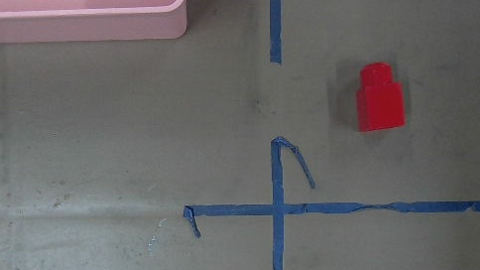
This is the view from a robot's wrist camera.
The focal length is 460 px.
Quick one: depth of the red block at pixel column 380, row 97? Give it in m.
Relative to the camera, the red block at pixel column 380, row 97 sits at a depth of 0.393 m.

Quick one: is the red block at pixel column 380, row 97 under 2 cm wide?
No.

